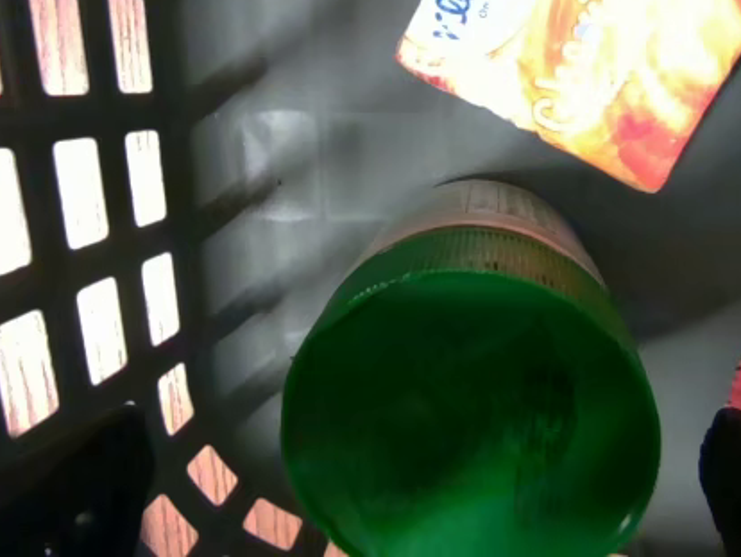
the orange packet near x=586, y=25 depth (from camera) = 13 centimetres
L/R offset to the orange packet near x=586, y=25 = 4 centimetres right
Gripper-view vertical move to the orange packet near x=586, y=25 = up
